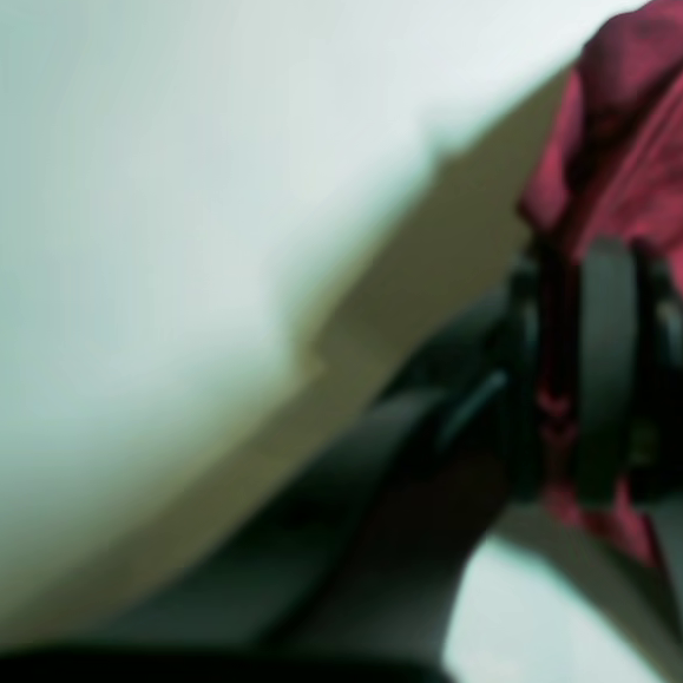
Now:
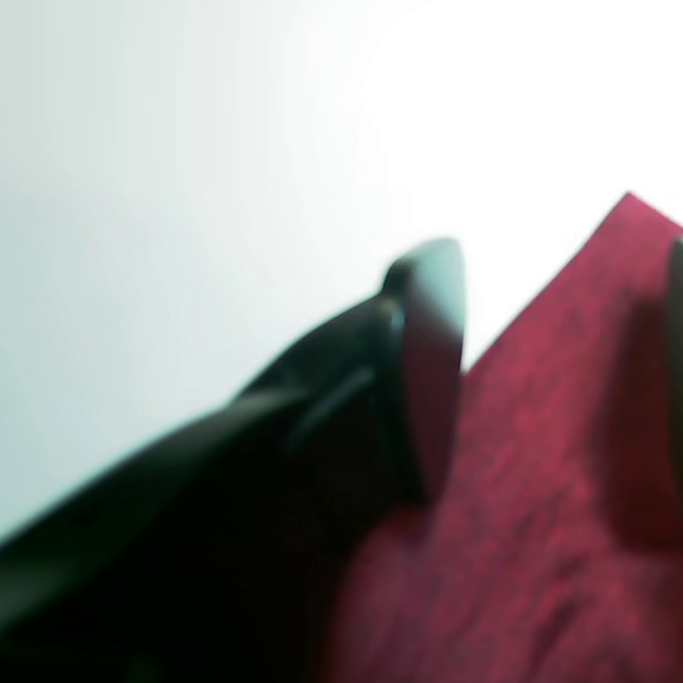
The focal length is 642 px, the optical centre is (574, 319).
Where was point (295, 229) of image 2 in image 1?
out of view
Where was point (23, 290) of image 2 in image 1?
out of view
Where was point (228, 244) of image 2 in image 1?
out of view
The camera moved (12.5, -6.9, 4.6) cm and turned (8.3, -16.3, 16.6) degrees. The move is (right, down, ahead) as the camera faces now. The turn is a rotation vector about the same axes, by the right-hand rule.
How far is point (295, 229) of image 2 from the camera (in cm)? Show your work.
Match in image 1: out of view, so can't triangulate
Depth by eye ~ 14.0 cm
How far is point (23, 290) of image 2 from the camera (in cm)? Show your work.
Match in image 1: out of view, so can't triangulate
Depth by eye ~ 13.7 cm
